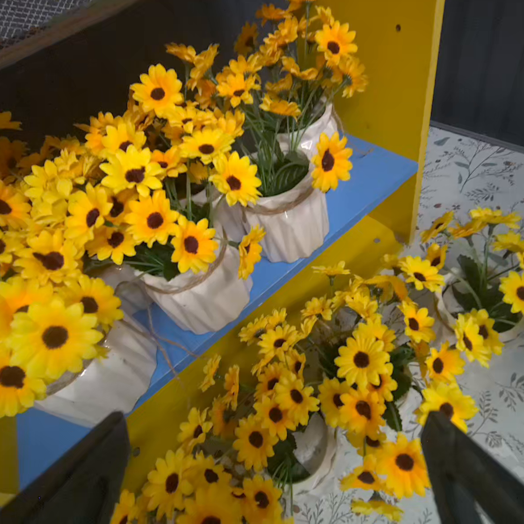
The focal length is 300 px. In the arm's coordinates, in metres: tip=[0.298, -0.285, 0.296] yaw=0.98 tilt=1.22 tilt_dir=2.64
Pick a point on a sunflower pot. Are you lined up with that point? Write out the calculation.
Sunflower pot: at (203, 301)
Spot straight below the gripper: (342, 508)
Error right in the picture: about -0.082 m
Error up in the picture: about 0.116 m
Picture right, in the arm's axes = (cos(yaw), sin(yaw)) = (cos(0.98), sin(0.98)) = (0.557, 0.830)
Picture up, in the arm's axes = (-sin(yaw), cos(yaw)) = (-0.830, 0.557)
Move = error right * picture right + error up * picture up = -0.082 * (0.557, 0.830) + 0.116 * (-0.830, 0.557) = (-0.142, -0.003) m
Goal = tip + move = (0.298, -0.285) + (-0.142, -0.003) = (0.156, -0.288) m
Distance to move = sqrt((-0.142)^2 + (-0.003)^2) = 0.142 m
Lined up (within 0.02 m)? 0.142 >= 0.02, so no
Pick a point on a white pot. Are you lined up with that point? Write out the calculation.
White pot: at (295, 228)
Spot straight below the gripper: (342, 508)
Error right in the picture: about 0.000 m
Error up in the picture: about 0.178 m
Picture right, in the arm's axes = (cos(yaw), sin(yaw)) = (cos(0.98), sin(0.98)) = (0.557, 0.830)
Picture up, in the arm's axes = (-sin(yaw), cos(yaw)) = (-0.830, 0.557)
Move = error right * picture right + error up * picture up = 0.000 * (0.557, 0.830) + 0.178 * (-0.830, 0.557) = (-0.148, 0.099) m
Goal = tip + move = (0.298, -0.285) + (-0.148, 0.099) = (0.150, -0.186) m
Distance to move = sqrt((-0.148)^2 + 0.099^2) = 0.178 m
Lined up (within 0.02 m)? 0.178 >= 0.02, so no
